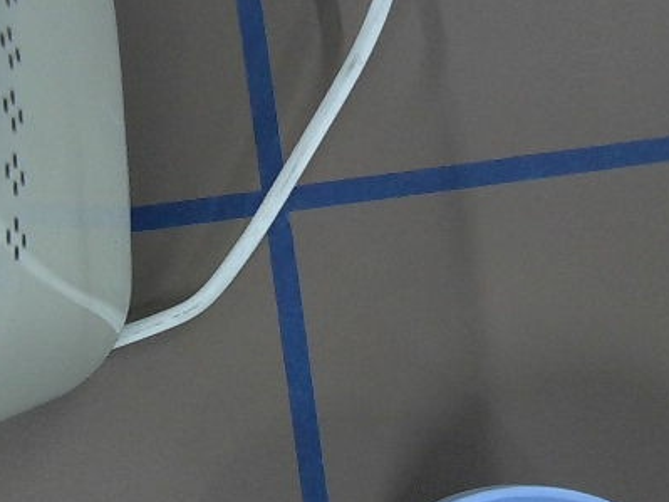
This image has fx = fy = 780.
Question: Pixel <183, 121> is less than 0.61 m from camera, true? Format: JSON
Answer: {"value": true}

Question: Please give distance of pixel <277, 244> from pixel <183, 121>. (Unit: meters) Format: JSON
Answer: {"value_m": 0.062}

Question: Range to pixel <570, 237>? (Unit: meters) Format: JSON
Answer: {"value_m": 0.316}

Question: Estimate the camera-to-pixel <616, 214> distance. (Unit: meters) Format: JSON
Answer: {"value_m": 0.317}

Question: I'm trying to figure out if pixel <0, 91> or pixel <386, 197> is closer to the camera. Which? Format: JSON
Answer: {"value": "pixel <0, 91>"}

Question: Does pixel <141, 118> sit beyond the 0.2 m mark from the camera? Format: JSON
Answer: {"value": true}

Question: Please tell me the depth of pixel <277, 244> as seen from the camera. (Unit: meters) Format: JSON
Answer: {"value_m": 0.309}

